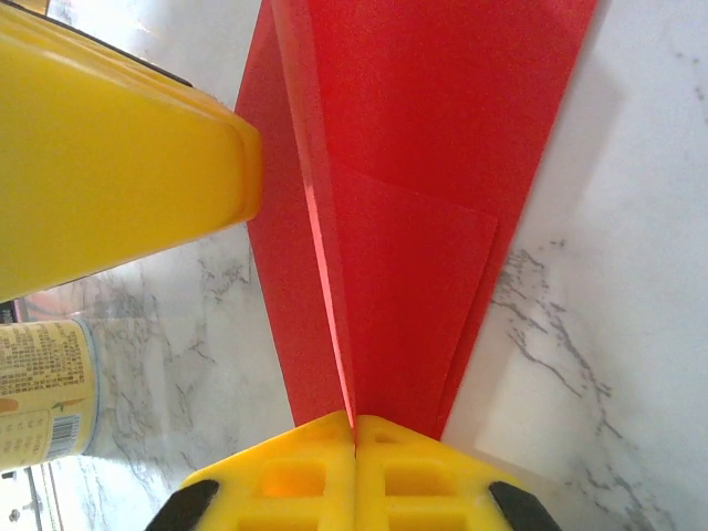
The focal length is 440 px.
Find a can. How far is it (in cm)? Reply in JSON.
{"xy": [48, 358], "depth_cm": 20.9}
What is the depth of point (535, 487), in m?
0.073
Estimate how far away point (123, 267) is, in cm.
20.4
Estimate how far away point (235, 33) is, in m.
0.143
